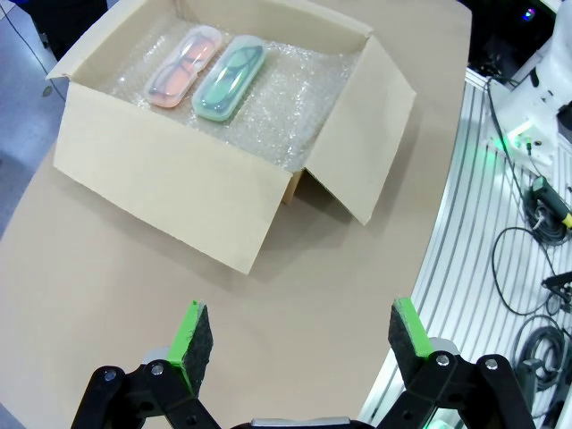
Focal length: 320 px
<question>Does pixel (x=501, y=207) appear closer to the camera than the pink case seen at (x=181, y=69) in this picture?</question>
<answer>no</answer>
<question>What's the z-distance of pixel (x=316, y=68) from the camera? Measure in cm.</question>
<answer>Roughly 47 centimetres.</answer>
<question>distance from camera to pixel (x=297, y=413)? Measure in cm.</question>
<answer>Approximately 35 centimetres.</answer>
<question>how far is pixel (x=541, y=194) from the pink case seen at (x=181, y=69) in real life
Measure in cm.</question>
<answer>roughly 79 centimetres</answer>
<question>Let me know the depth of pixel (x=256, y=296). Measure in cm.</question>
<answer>I'd estimate 39 centimetres.</answer>
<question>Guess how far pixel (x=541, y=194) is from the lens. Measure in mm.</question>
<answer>The depth is 587 millimetres.</answer>
